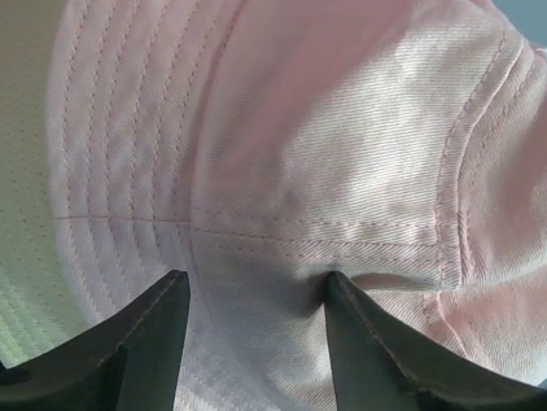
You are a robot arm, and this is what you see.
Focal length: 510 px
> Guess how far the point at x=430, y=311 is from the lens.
15 centimeters
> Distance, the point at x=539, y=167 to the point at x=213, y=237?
9 centimeters
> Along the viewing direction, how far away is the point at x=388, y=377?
8 centimeters
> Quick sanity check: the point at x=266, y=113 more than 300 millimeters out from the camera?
no
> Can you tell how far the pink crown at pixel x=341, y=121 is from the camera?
13 centimeters
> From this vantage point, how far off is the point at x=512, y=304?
15 centimeters
